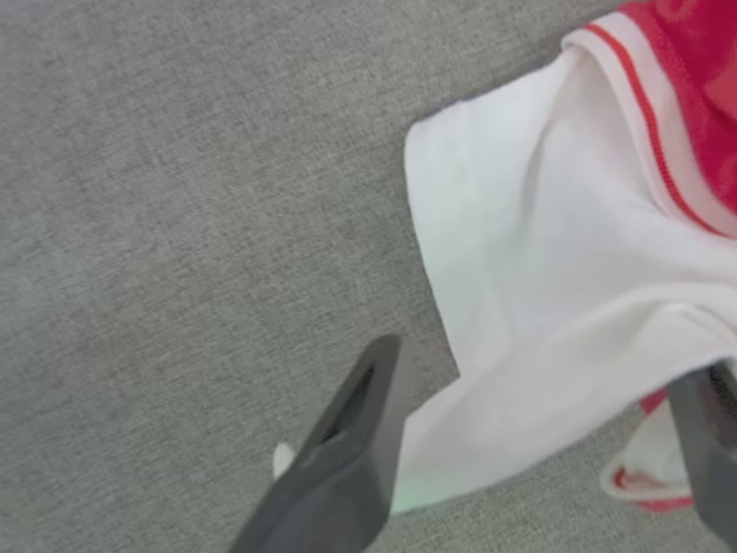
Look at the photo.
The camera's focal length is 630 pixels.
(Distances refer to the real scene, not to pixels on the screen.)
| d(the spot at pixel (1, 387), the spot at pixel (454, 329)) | 12.0 centimetres |
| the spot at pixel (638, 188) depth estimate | 12.7 centimetres |
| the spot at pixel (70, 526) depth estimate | 19.3 centimetres |
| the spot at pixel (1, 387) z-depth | 19.4 centimetres |
